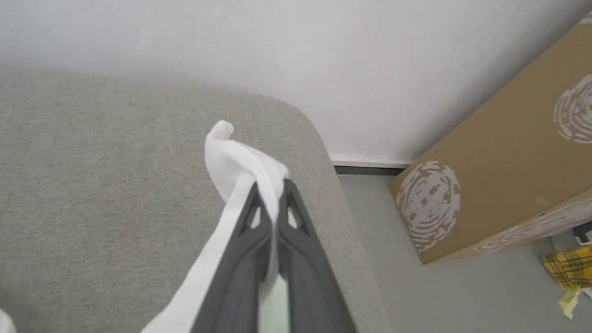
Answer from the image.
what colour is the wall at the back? white
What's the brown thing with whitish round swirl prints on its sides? a cardboard box
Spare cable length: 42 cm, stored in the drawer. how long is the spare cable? 42 cm
What is the range offset of pixel x=411, y=80 behind pixel x=77, y=219 in mm? 422 millimetres.
Judging from the image, how far is pixel x=411, y=80 from the printed cardboard box @ x=556, y=110 in mm? 256 millimetres.
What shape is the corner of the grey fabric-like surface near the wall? The corner is rounded.
